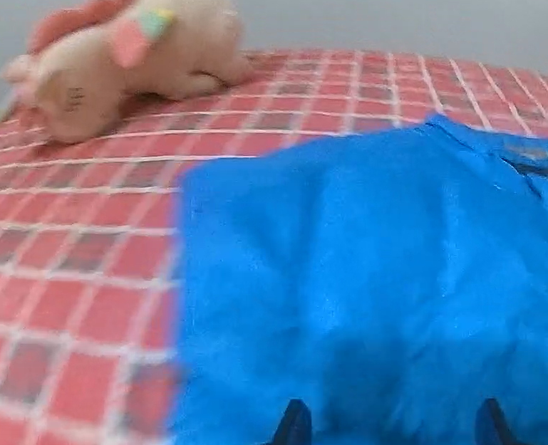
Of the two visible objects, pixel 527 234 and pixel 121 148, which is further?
pixel 121 148

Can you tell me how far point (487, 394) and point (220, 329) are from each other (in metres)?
0.115

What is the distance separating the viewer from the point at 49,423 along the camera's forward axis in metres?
0.193

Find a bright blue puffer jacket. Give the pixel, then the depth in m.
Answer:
[463,280], 0.189 m

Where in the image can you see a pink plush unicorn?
(128, 53)

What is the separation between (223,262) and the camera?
0.199 metres

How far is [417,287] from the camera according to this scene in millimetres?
189

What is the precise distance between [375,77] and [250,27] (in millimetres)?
612

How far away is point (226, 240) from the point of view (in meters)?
0.208

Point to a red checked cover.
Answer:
[0,323]

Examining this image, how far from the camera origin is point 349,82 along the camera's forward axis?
1.718 feet

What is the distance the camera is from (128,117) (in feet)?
1.622

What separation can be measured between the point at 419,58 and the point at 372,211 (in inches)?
19.75

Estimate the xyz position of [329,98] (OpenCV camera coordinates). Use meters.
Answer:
(0.056, -0.140, 0.479)

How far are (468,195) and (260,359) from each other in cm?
14.9

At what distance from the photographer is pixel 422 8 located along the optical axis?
901 millimetres

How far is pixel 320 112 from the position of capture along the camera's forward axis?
0.448 metres

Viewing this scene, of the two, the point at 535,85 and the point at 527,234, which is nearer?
the point at 527,234

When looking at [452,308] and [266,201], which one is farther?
[266,201]

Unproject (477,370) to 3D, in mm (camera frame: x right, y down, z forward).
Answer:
(85, 62, 161)
